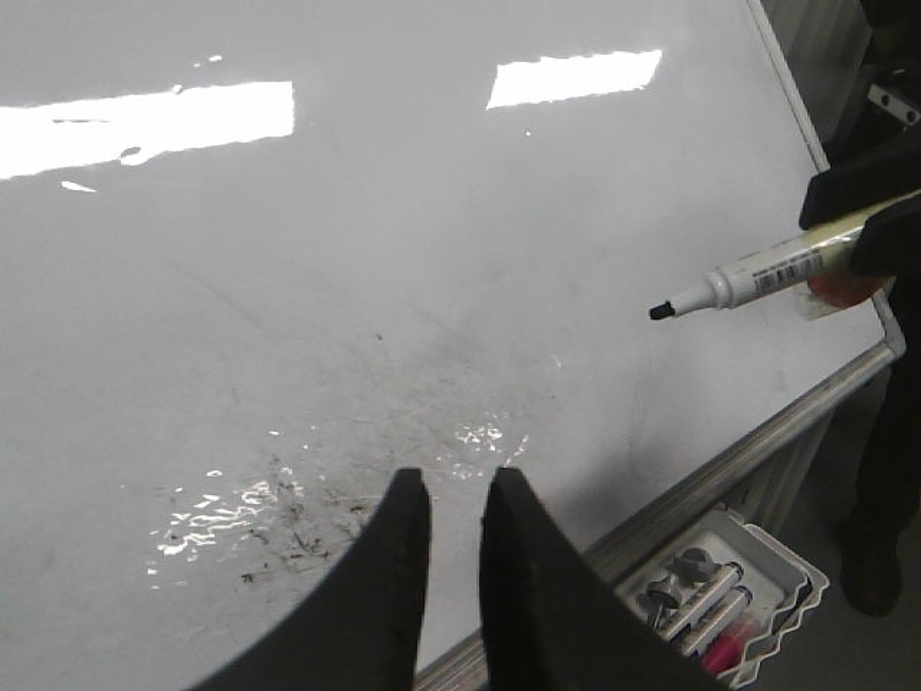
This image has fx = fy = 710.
[request] how much to nudge the hand left or right for the whiteboard at column 305, row 267
I need it in inches. No need to be exact.
[reply] left by 2 inches
[request] Is the whiteboard at column 305, row 267 beyond where the jaws end up after a 9.3 inches advance along their pointing direction? Answer yes or no.
[reply] no
